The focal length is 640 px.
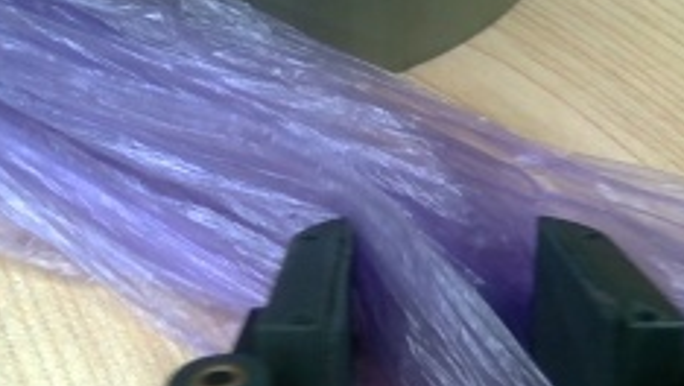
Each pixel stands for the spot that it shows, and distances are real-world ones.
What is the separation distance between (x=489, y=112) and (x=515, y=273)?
0.05 metres

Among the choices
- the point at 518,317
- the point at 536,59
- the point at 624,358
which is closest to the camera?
the point at 624,358

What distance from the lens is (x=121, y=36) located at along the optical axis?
12.4 cm

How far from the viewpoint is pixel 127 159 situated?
112 mm

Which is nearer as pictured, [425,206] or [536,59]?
[425,206]

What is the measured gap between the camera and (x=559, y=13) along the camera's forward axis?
0.507 ft

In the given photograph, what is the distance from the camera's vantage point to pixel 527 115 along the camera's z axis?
0.448ft

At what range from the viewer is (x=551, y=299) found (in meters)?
0.08

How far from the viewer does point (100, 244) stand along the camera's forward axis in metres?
0.10

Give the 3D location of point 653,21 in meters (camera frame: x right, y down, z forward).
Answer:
(0.076, -0.042, 0.151)

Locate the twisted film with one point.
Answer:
(431, 279)

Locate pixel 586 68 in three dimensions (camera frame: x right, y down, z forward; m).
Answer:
(0.056, -0.029, 0.143)

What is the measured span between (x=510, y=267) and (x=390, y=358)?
0.02m

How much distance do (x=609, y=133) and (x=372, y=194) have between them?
62 mm

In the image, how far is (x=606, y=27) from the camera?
5.92 inches

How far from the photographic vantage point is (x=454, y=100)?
0.14m

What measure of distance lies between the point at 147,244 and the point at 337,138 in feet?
0.12

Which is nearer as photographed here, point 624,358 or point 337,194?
point 624,358
